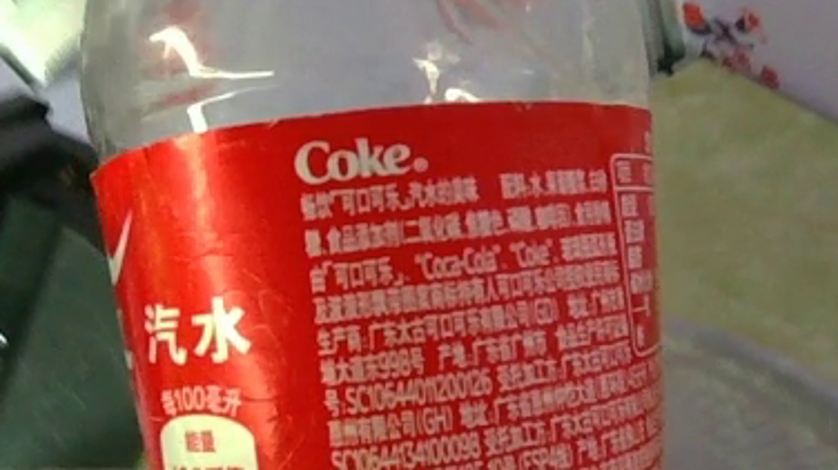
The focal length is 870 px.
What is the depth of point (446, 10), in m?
0.071
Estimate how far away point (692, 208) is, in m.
0.596
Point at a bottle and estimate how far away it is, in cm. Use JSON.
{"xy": [384, 292], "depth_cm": 6.6}
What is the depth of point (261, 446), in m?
0.068
